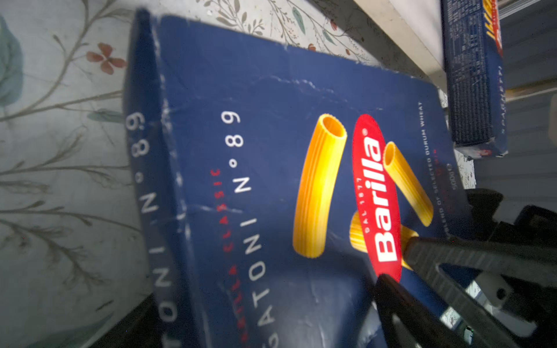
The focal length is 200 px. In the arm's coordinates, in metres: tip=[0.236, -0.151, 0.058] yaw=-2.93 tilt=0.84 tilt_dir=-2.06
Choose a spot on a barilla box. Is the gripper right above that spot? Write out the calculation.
Barilla box: at (470, 17)
Going straight down, the gripper lands at: (277, 287)
Offset right in the image ≈ 0.212 m
Offset up in the image ≈ 0.217 m
Image right, in the arm's axes = (cos(yaw), sin(yaw)) = (cos(-2.93), sin(-2.93)) = (-0.978, -0.210)
Image up, in the arm's axes = (-sin(yaw), cos(yaw)) = (0.210, -0.978)
Move = offset right × image right + offset up × image up = 0.212 × (-0.978, -0.210) + 0.217 × (0.210, -0.978) = (-0.162, -0.257) m
New position = tip + move = (0.236, -0.151) + (-0.162, -0.257) = (0.074, -0.408) m
Length of the move = √((-0.162)² + (-0.257)²) = 0.304 m
Lined up (within 0.02 m)? 0.304 ≥ 0.02, so no
